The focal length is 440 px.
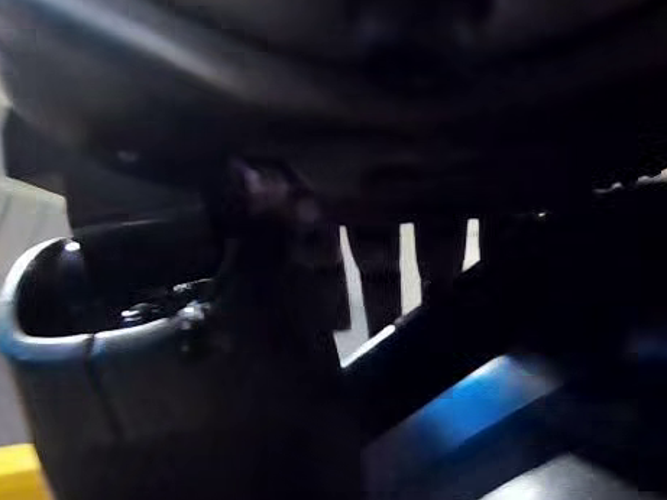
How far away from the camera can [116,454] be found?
0.057 m

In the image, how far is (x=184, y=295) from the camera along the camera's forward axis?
0.203 feet

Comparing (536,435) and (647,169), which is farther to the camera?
(536,435)

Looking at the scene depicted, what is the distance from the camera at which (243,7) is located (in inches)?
1.96

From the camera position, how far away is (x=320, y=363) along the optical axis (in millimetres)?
66

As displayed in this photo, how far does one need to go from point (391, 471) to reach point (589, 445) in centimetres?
5.1

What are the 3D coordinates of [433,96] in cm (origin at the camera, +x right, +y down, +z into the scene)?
(1.2, -1.9, 5.5)

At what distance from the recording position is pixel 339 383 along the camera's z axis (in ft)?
0.230

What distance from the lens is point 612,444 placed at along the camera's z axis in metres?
0.100

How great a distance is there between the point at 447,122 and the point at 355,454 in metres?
0.052

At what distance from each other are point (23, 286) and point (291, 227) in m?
0.039

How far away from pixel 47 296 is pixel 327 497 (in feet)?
0.166

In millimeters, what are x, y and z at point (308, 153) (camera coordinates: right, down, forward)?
(-3, -13, 61)

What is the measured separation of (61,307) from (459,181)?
0.200 feet

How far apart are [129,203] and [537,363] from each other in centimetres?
9.6

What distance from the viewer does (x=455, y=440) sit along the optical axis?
0.097m

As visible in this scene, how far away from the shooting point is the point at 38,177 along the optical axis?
70 millimetres

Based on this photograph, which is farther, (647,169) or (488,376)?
(488,376)

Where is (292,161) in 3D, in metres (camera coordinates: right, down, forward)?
(-0.005, -0.012, 0.062)

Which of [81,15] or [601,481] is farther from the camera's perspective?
[601,481]

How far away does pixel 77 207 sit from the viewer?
6.6 cm
